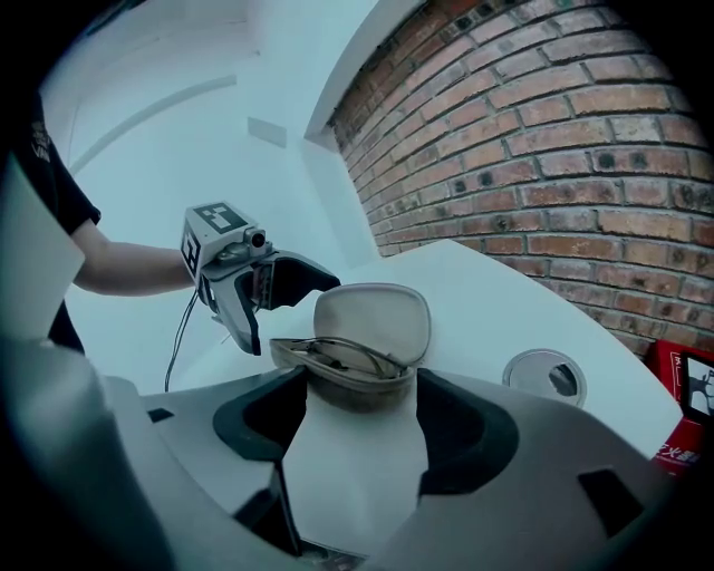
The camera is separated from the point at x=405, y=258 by 49 centimetres.
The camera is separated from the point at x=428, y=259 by 40 centimetres.
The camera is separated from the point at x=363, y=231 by 85 centimetres.
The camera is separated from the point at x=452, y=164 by 37 centimetres.
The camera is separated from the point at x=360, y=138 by 58 centimetres.
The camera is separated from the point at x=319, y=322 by 23 centimetres.
